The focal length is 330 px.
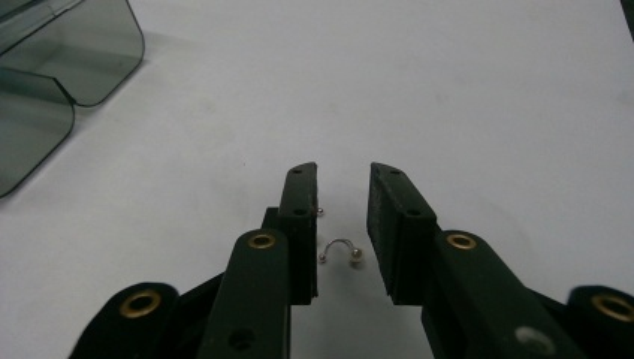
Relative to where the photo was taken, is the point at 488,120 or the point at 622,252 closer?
the point at 622,252

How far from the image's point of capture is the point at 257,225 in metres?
0.127

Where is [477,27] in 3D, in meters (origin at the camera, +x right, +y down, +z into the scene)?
(0.103, -0.097, 0.207)

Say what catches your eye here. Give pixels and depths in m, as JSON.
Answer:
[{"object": "box", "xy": [45, 60], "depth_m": 0.194}]

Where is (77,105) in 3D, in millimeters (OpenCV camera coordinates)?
(-126, -39, 170)

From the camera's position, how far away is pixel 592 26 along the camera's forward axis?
0.205m

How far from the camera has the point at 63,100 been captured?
0.158 m

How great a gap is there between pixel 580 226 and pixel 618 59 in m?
0.128

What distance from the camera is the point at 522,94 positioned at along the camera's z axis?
0.168 m

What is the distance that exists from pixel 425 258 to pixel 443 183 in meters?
0.072

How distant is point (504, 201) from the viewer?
13.1 cm

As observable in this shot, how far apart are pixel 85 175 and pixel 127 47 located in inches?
3.89

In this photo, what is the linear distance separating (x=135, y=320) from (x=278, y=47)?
17.9cm

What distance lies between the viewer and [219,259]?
119 mm

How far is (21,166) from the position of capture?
0.479 ft

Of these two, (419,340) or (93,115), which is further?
(93,115)

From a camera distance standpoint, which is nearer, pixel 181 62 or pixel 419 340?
pixel 419 340

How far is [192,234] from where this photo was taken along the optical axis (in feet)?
0.411
